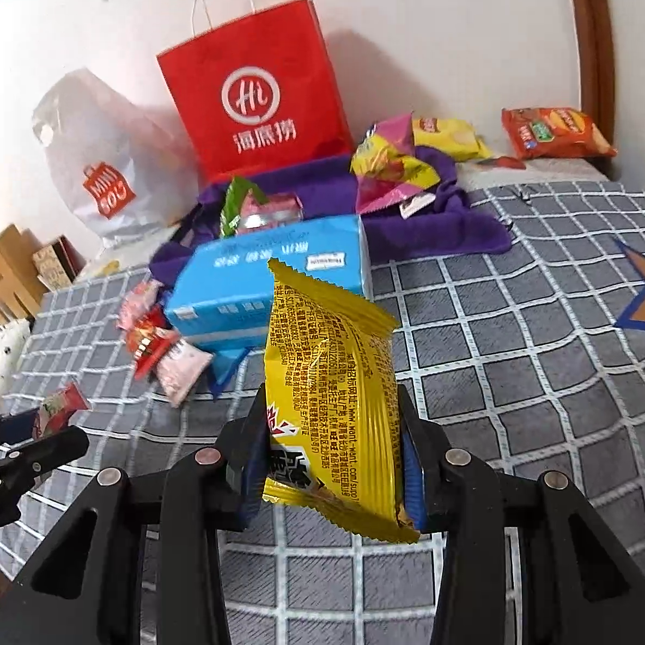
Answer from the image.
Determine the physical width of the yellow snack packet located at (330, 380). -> 1.4 in
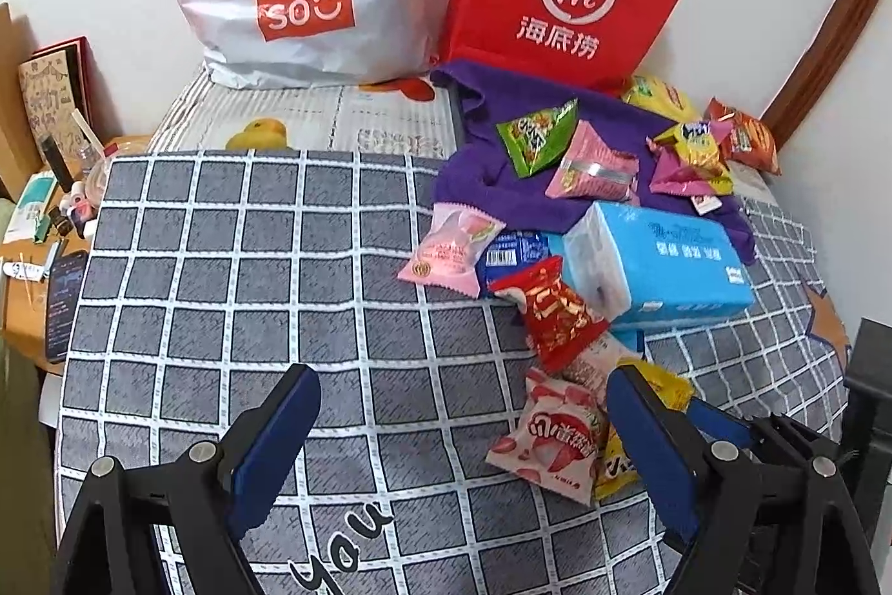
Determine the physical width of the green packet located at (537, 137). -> 2.6 in
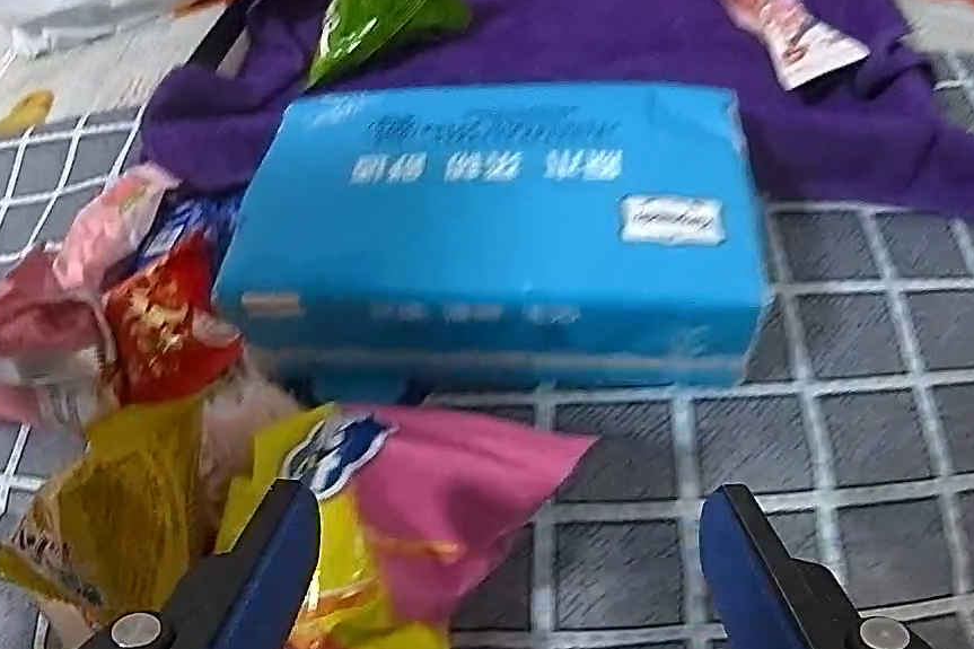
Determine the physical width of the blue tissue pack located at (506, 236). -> 3.6 in
